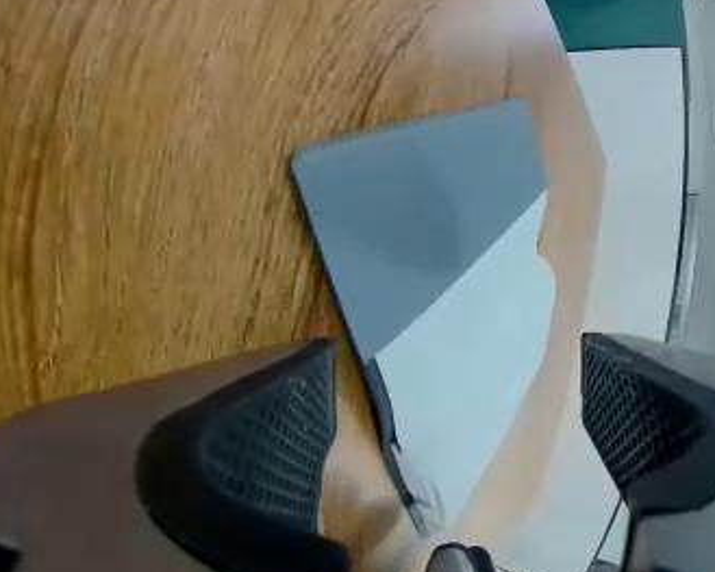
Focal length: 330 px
- Tell me the distance from the viewpoint to the notebook at [431, 240]. Answer in a sentence.
- Along the camera's viewing axis, the notebook at [431, 240] is 15.1 centimeters out.
- From this vantage point, how far off is the point at [374, 479]? Answer in a sentence.
- Seen from the camera, the point at [374, 479] lies at a depth of 18.6 centimeters.
- nearer the camera? the point at [542, 127] or the point at [220, 33]
Answer in a sentence.
- Between the point at [542, 127] and the point at [220, 33], the lens is nearest to the point at [220, 33].
- Is the point at [264, 344] farther from the camera than the point at [590, 470], or is it the other way around? Answer in a sentence.
- Seen from the camera, of the point at [264, 344] and the point at [590, 470] the further one is the point at [590, 470].
- Would you say the point at [248, 342] lies more than 20 centimeters from where the camera is?
- No.
